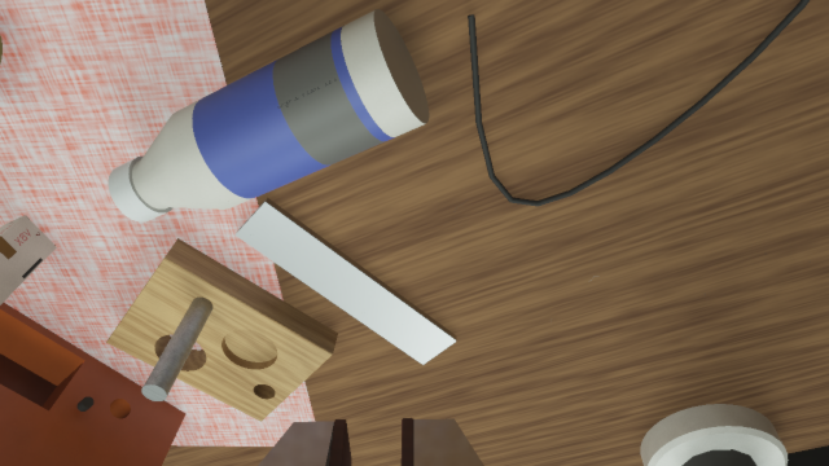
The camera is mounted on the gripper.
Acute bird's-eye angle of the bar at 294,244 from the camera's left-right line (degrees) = 42
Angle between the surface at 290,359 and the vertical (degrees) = 90
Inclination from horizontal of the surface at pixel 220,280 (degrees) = 89
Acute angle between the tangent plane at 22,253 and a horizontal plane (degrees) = 90
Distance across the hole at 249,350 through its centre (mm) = 35
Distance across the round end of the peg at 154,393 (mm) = 12
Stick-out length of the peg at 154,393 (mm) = 65
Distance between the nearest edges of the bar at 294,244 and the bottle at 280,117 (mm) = 19
